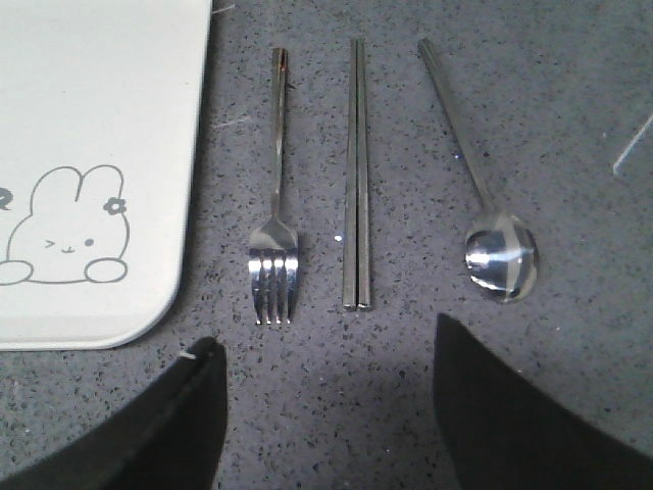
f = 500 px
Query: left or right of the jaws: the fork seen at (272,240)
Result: From what I can see, left.
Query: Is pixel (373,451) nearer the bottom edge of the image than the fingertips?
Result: Yes.
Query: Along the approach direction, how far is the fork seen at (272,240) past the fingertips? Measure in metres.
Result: Approximately 0.140 m.
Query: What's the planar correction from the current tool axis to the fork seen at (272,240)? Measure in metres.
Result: The gripper should go 0.030 m left and 0.022 m down.
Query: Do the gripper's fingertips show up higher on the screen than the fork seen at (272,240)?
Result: No.
